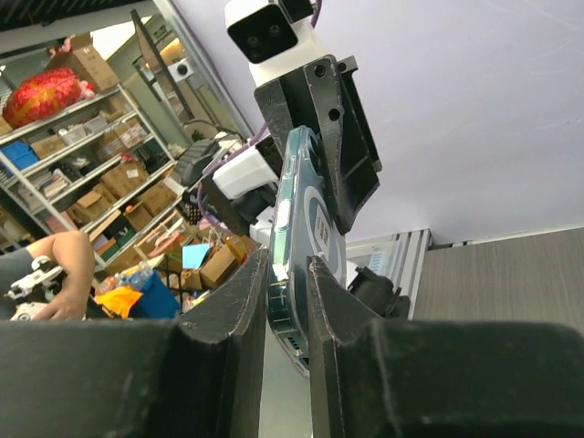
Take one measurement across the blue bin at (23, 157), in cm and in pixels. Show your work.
Physical span ≈ 17.9 cm
Edges: (12, 161), (28, 147)
Span in the image = √((28 − 12)² + (161 − 147)²) = 21 px
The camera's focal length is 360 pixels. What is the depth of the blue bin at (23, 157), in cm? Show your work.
Depth = focal length × physical span / span in the image = 360 × 17.9 / 21 = 306.9 cm
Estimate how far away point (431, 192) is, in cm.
77.5
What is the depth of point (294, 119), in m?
0.252
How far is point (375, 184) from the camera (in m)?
0.265
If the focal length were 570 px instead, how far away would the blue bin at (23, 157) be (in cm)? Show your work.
Depth = focal length × physical span / span in the image = 570 × 17.9 / 21 = 485.9 cm
